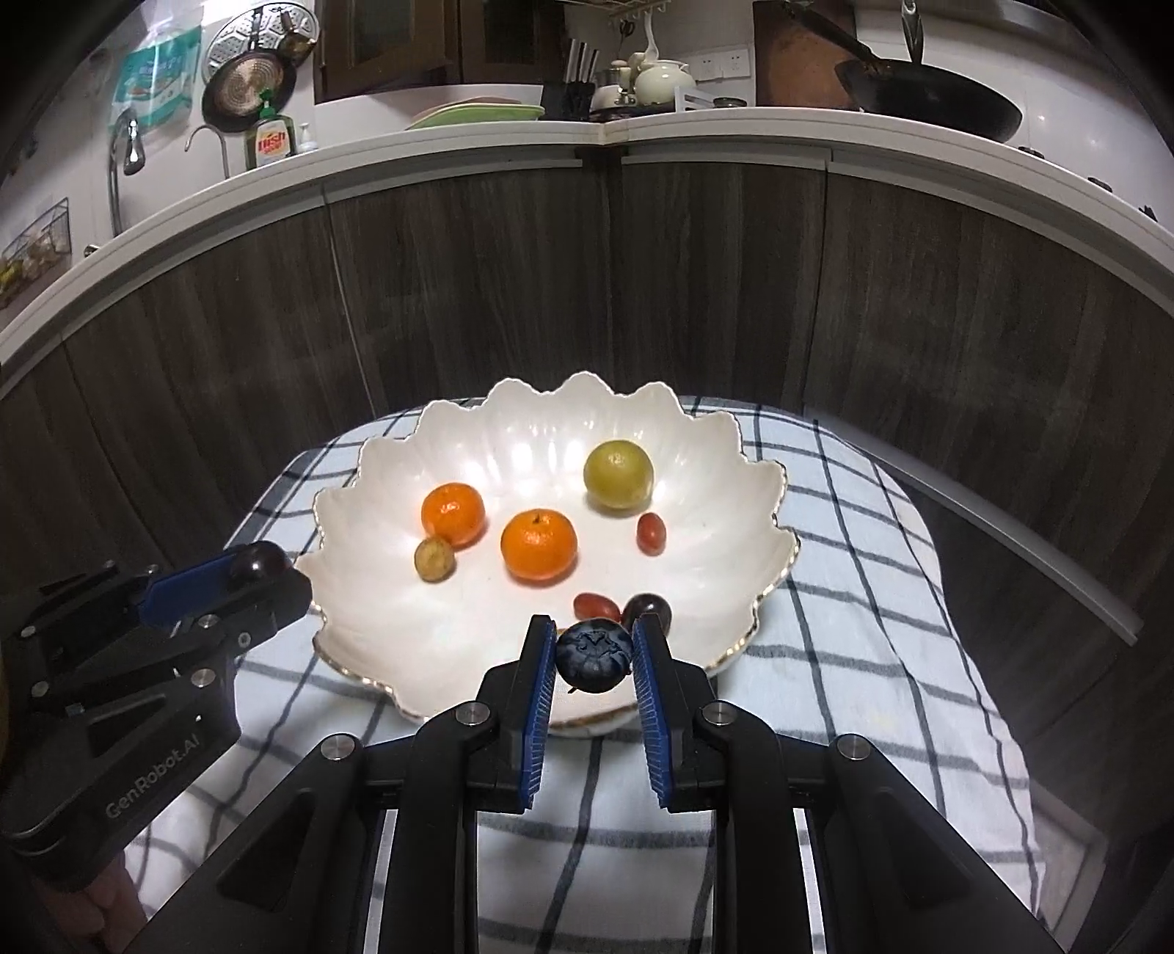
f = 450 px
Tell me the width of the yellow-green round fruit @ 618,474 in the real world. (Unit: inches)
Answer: About 1.9 inches.
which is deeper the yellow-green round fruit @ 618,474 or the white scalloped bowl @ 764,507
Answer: The yellow-green round fruit.
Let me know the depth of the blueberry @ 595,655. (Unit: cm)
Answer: About 11.1 centimeters.
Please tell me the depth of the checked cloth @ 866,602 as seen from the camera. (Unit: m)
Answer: About 0.244 meters.
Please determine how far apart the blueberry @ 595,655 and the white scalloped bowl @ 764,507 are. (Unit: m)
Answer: About 0.171 meters.
